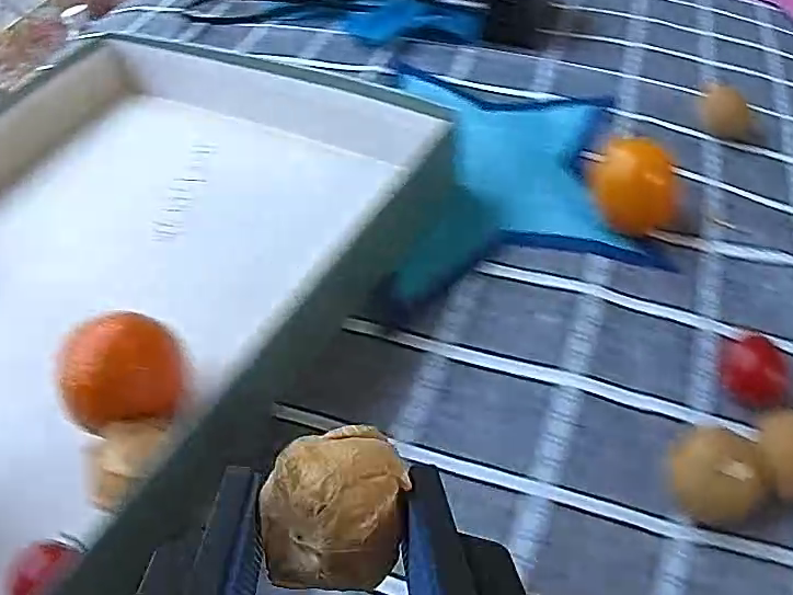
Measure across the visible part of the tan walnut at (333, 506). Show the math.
Real span ≈ 2.8 cm
Edges: (333, 428), (333, 590)
Apparent span = 590 - 428 = 162 px
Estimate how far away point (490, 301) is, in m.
0.222
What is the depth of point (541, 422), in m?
0.189
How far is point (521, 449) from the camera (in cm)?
18.5
